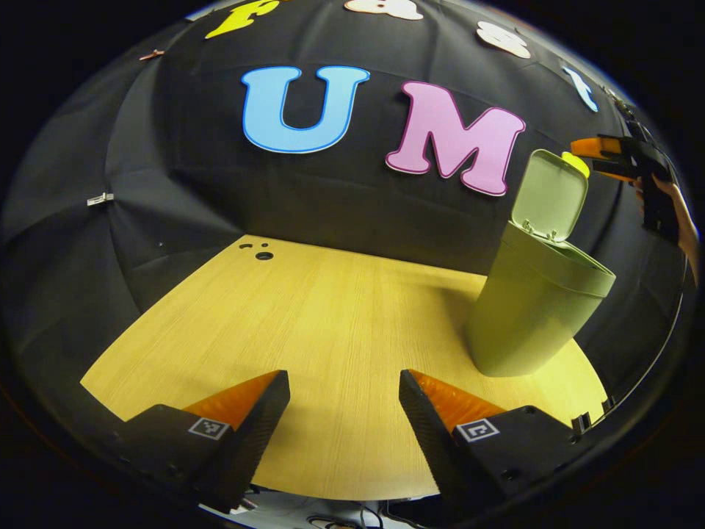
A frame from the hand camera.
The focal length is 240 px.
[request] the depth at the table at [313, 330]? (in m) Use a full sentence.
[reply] From the viewpoint of this photo, the table at [313, 330] is 0.431 metres away.
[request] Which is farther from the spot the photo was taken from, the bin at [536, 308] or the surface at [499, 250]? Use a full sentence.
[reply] When the bin at [536, 308] and the surface at [499, 250] are compared by camera distance, the farther is the surface at [499, 250].
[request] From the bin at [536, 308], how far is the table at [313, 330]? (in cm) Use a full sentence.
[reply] distance from the bin at [536, 308] to the table at [313, 330] is roughly 39.2 centimetres
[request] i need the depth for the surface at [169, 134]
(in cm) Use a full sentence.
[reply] Looking through the camera, the surface at [169, 134] is about 46.3 centimetres away.
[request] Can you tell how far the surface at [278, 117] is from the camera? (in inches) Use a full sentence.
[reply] The surface at [278, 117] lies at roughly 19.0 inches from the camera.
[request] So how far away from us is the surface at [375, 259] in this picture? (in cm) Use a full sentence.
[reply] The distance between the lens and the surface at [375, 259] is 77.8 centimetres.
